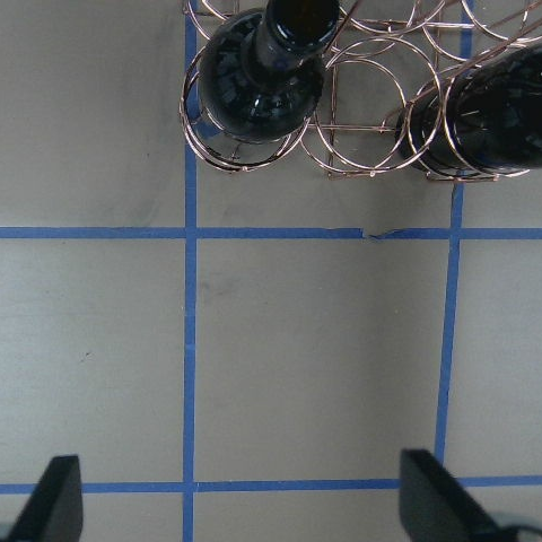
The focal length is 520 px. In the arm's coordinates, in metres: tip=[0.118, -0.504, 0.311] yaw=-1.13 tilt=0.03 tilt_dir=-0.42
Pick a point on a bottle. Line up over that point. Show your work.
Bottle: at (261, 64)
Going straight down, the gripper lands at: (204, 310)
Gap right in the picture ≈ 0.023 m
Gap up in the picture ≈ 0.150 m
Picture right, in the arm's axes = (cos(yaw), sin(yaw)) = (cos(-1.13), sin(-1.13)) = (0.427, -0.904)
Picture up, in the arm's axes = (-sin(yaw), cos(yaw)) = (0.904, 0.427)
Move = gap right * picture right + gap up * picture up = 0.023 * (0.427, -0.904) + 0.150 * (0.904, 0.427) = (0.145, 0.043) m
New position = tip + move = (0.118, -0.504) + (0.145, 0.043) = (0.263, -0.461) m
Length of the move = sqrt(0.145^2 + 0.043^2) = 0.151 m
Lined up already (within 0.02 m)? 0.151 >= 0.02, so no
